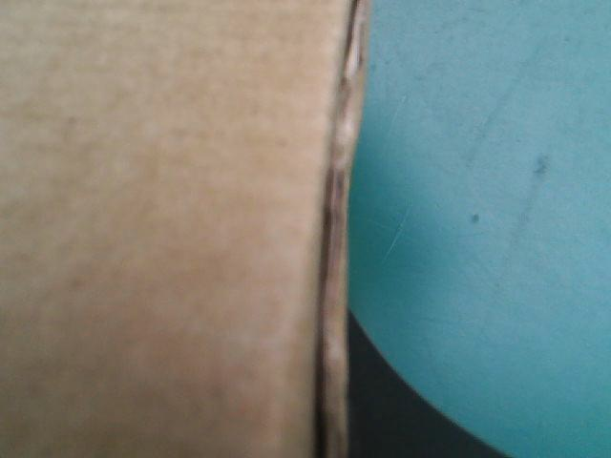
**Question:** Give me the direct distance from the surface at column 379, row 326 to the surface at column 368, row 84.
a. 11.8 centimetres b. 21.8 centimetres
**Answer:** a

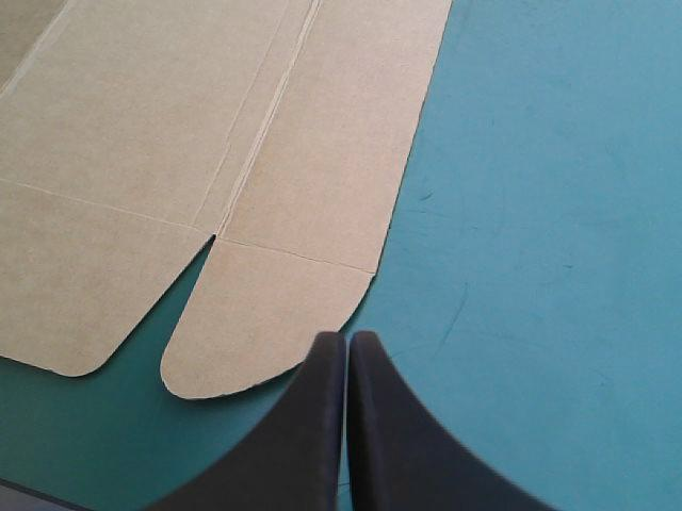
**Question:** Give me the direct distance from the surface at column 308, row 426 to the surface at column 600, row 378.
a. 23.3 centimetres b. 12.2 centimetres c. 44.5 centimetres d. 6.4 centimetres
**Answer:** a

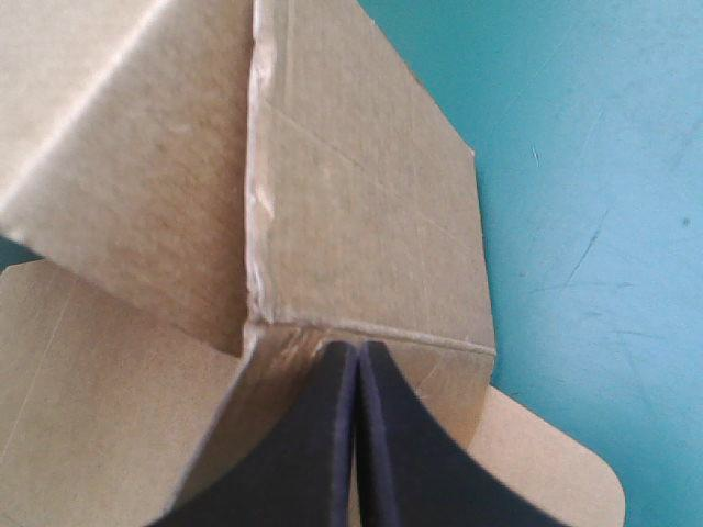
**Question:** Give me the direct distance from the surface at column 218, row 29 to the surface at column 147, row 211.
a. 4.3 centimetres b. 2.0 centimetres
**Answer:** a

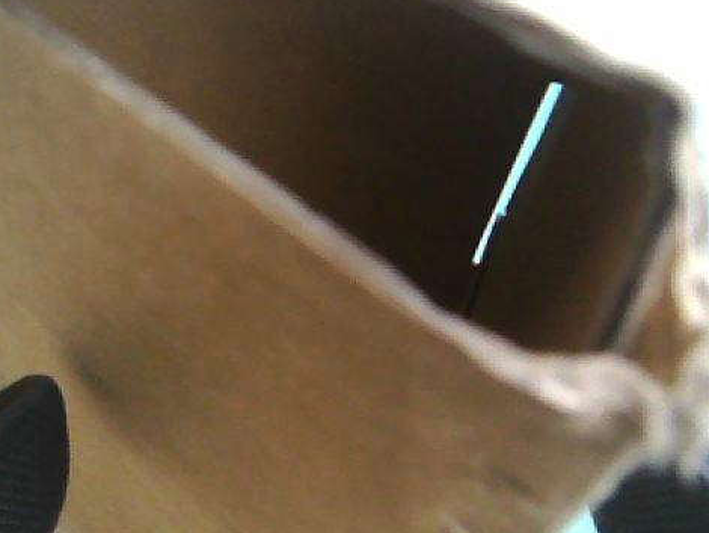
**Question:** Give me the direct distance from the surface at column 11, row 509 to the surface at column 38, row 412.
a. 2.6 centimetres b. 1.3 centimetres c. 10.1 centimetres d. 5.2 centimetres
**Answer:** b

